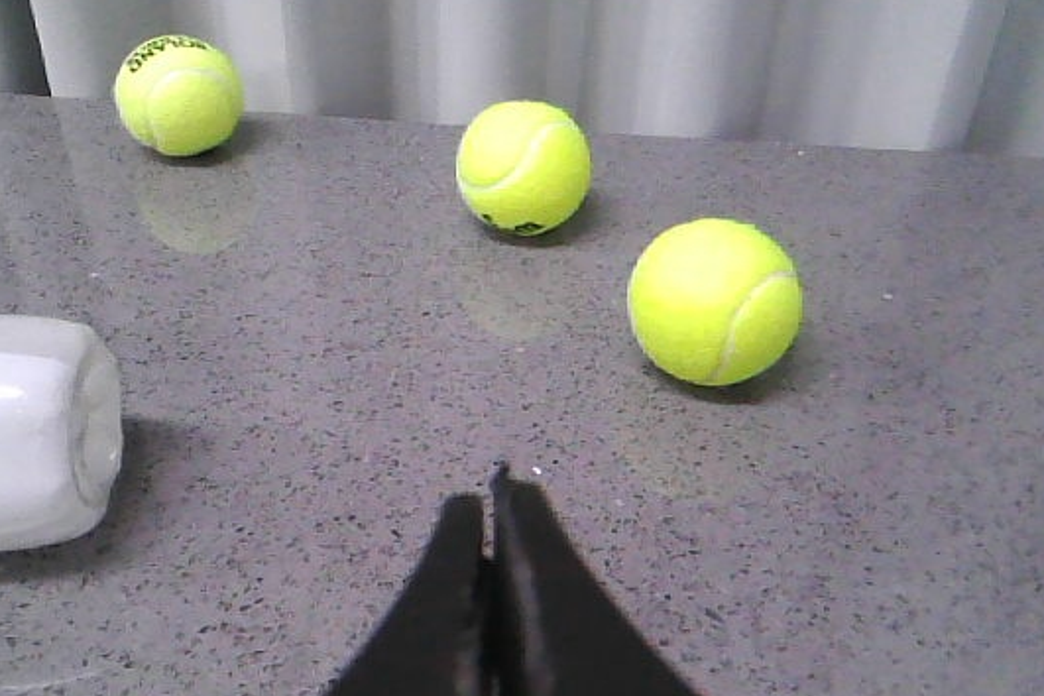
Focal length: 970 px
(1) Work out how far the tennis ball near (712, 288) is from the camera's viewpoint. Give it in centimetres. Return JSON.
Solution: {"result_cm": 36.0}
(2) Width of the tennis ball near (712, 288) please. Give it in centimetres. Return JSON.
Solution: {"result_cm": 6.5}
